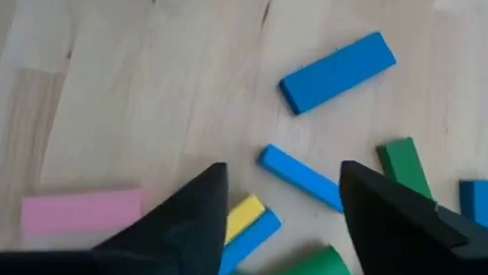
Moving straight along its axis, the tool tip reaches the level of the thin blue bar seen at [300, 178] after 12.6 centimeters.
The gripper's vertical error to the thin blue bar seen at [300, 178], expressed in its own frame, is 6.8 centimeters down.
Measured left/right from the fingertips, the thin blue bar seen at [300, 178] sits 2.5 centimeters right.
